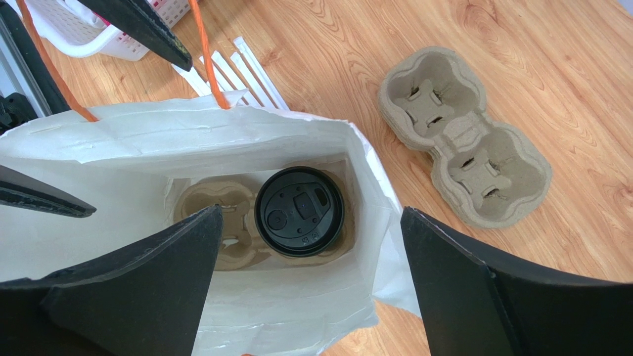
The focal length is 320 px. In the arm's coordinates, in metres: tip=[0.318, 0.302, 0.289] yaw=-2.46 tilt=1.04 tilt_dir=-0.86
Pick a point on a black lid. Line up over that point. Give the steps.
Black lid: at (299, 211)
Going straight down, the gripper lands at: (321, 219)
Offset right in the picture ≈ -0.021 m
Offset up in the picture ≈ 0.008 m
Picture right, in the arm's axes = (cos(yaw), sin(yaw)) = (cos(-2.46), sin(-2.46)) = (-0.777, -0.630)
Picture up, in the arm's axes = (-sin(yaw), cos(yaw)) = (0.630, -0.777)
Move = offset right * picture right + offset up * picture up = -0.021 * (-0.777, -0.630) + 0.008 * (0.630, -0.777) = (0.021, 0.007) m
Target = tip + move = (0.318, 0.302) + (0.021, 0.007) = (0.339, 0.309) m
Distance to move = sqrt(0.021^2 + 0.007^2) = 0.022 m
Lined up already (within 0.02 m)? 0.022 >= 0.02, so no
